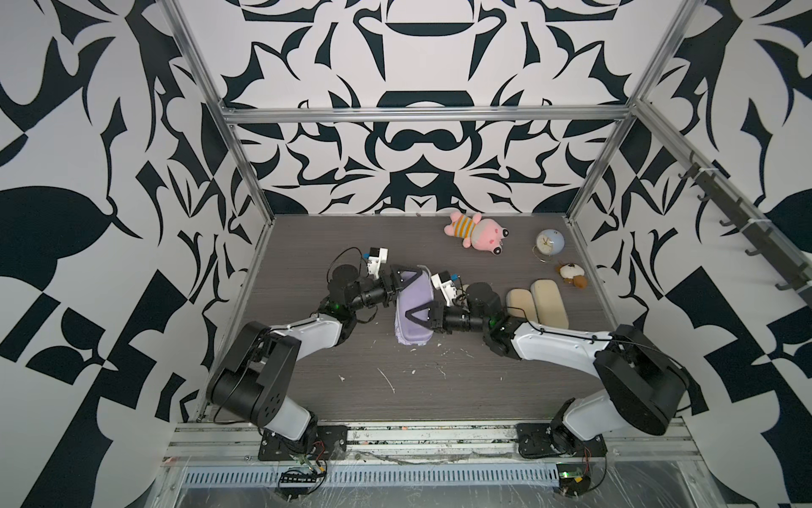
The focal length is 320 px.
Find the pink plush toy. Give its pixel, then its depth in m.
(481, 233), 1.094 m
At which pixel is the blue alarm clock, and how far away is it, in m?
(550, 242), 1.051 m
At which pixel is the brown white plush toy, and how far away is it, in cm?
(572, 273), 102.9 cm
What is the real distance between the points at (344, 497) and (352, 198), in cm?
89.9
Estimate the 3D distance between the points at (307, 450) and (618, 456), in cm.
69.5
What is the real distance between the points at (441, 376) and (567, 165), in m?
0.823
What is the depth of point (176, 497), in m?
0.694
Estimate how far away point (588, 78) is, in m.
0.890
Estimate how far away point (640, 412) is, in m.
0.442
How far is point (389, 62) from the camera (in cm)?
85.8
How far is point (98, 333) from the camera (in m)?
0.593
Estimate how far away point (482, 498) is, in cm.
68.7
